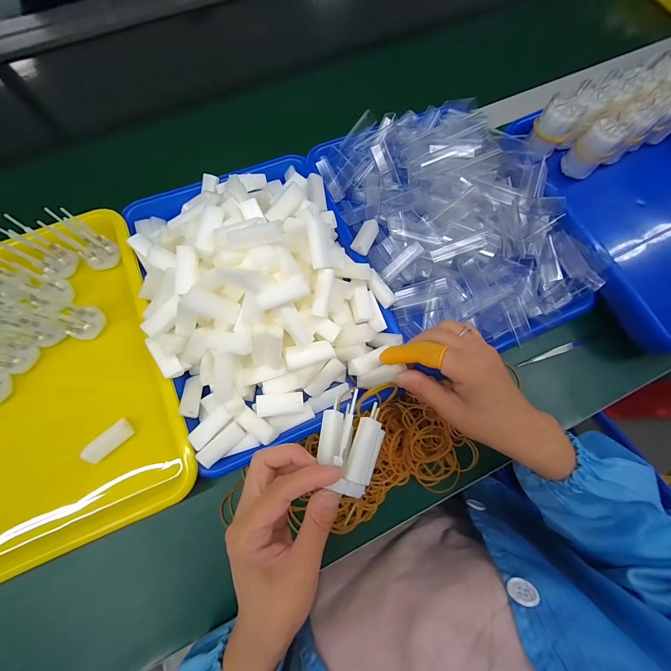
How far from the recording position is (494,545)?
0.269 m

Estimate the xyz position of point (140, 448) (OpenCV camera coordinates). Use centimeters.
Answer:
(-30.0, 17.4, 45.7)

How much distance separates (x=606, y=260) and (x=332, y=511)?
1.278 feet

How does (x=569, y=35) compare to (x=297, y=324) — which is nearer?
(x=297, y=324)

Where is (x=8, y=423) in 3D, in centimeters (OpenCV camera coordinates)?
(-36.2, 9.7, 32.9)

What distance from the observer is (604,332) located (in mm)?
389

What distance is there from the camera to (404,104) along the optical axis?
1407 millimetres

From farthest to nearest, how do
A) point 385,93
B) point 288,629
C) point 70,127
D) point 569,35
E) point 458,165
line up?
point 385,93
point 70,127
point 569,35
point 458,165
point 288,629

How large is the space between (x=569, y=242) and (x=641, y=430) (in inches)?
49.84

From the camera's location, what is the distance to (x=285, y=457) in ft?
0.737

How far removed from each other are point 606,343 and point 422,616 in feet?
1.269

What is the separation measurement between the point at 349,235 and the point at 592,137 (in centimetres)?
30.4

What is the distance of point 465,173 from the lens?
346mm

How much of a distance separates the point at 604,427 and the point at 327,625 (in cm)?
61.9

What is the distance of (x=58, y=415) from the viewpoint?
0.381 m

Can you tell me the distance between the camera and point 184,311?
10.63 inches

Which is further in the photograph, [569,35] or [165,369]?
[569,35]

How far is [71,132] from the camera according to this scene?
1.041 meters

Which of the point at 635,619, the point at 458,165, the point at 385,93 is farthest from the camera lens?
the point at 385,93

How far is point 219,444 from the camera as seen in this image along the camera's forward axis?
28.8 cm

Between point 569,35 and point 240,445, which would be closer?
point 240,445

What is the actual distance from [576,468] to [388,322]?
0.657ft

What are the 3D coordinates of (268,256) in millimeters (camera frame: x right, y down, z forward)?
(-59, -69, 262)
